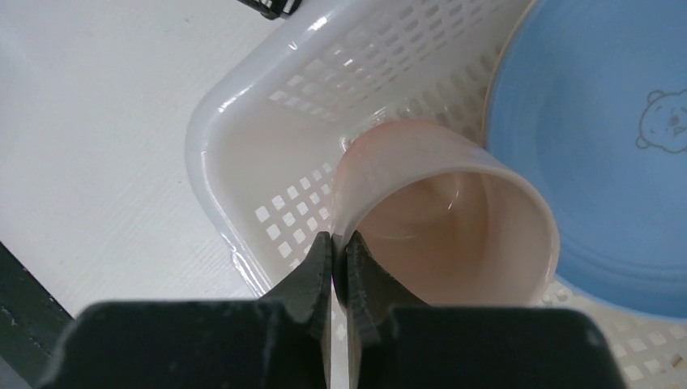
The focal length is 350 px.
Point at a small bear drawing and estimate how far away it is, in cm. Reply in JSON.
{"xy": [664, 117], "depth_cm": 18.2}
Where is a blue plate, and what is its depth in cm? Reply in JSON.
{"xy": [587, 109], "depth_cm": 18.6}
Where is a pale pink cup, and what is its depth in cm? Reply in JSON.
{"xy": [451, 218], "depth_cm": 20.5}
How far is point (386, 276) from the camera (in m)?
0.096
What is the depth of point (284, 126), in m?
0.181
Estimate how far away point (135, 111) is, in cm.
26.9
